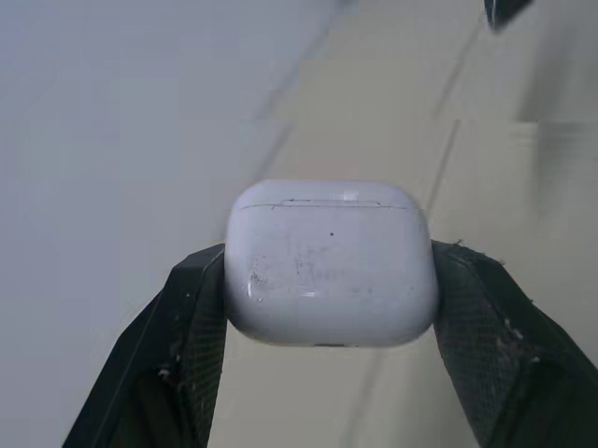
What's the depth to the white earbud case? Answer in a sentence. The camera's distance to the white earbud case comes out to 80 mm.
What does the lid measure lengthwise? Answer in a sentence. Based on the photo, the length of the lid is estimated at 43 mm.
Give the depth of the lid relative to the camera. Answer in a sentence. The camera depth at the lid is 92 mm.
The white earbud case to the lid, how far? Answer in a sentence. The direct distance between the white earbud case and the lid works out to 20 mm.
